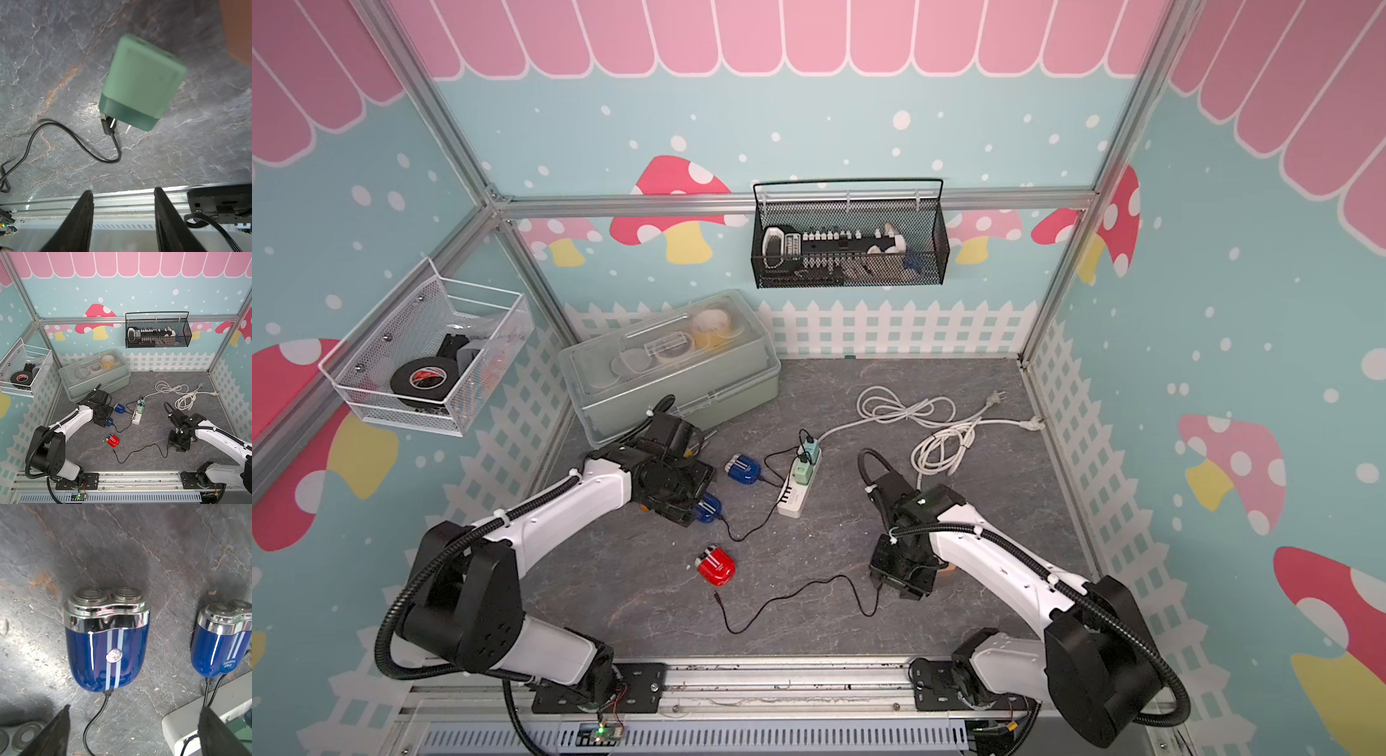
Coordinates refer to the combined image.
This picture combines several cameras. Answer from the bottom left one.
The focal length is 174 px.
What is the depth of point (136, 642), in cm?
11.4
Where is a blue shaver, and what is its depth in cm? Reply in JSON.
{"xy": [107, 643], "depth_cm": 10.5}
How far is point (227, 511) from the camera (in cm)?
13.3
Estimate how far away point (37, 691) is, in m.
0.140
